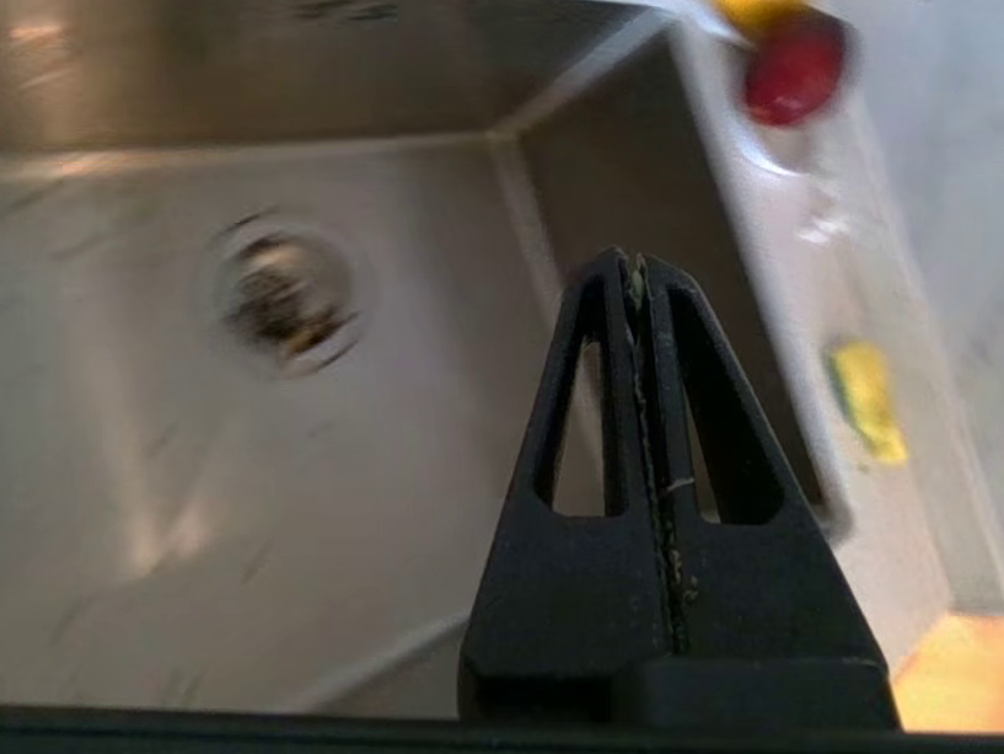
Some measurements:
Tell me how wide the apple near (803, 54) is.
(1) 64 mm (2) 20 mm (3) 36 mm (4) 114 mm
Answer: (1) 64 mm
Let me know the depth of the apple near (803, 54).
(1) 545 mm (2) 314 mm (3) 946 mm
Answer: (1) 545 mm
